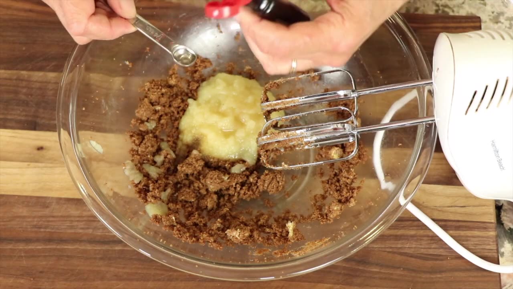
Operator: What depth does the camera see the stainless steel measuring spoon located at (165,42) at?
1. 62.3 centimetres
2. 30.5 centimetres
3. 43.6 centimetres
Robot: 3. 43.6 centimetres
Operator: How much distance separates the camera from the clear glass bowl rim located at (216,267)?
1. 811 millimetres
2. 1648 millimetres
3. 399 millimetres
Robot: 3. 399 millimetres
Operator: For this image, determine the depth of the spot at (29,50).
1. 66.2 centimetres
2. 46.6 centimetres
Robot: 2. 46.6 centimetres
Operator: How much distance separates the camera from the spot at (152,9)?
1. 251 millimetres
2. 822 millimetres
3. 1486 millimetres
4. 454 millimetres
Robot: 4. 454 millimetres
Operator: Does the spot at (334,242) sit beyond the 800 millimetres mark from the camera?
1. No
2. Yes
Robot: 1. No
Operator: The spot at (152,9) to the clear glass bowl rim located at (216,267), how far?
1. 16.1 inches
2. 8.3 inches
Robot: 2. 8.3 inches
